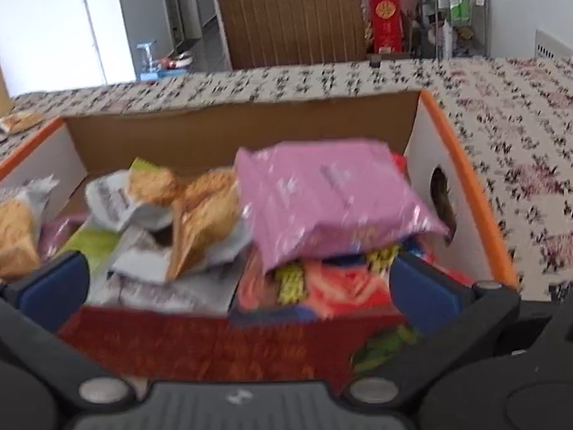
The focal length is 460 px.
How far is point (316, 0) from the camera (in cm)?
115.3
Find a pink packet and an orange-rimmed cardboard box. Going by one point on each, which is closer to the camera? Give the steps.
Pink packet: pixel (313, 198), depth: about 19.8 cm
Orange-rimmed cardboard box: pixel (75, 150), depth: about 42.9 cm
Comparison: 19.8 < 42.9
Answer: pink packet
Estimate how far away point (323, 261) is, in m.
0.196
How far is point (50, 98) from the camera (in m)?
0.726
